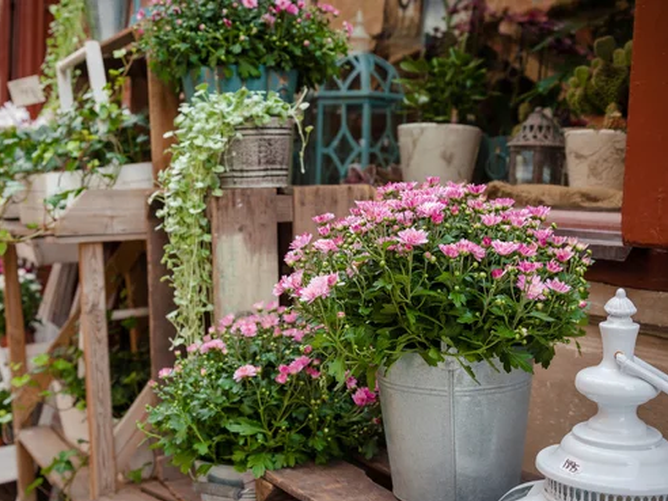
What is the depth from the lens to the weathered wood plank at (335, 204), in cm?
278.5
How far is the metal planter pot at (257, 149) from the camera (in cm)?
266.0
